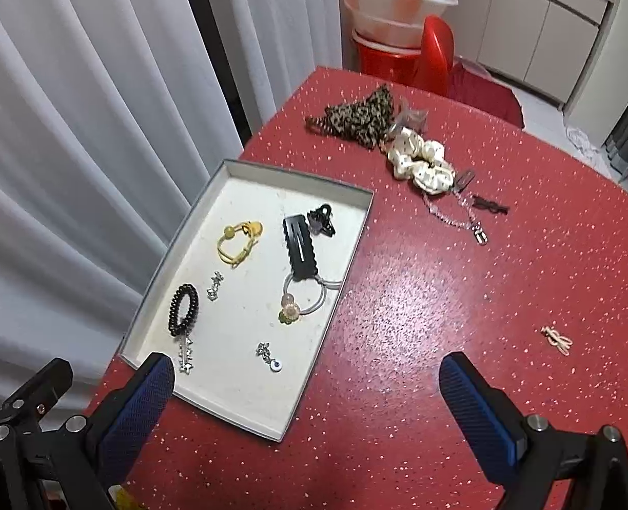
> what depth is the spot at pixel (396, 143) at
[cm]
~38.6 centimeters.
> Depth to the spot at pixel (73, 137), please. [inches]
~12.1 inches.
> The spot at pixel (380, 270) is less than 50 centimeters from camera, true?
Yes.
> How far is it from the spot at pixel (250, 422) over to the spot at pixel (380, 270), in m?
~0.219 meters.
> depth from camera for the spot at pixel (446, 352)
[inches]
~12.0 inches.
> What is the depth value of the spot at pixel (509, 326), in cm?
~30.9 centimeters.
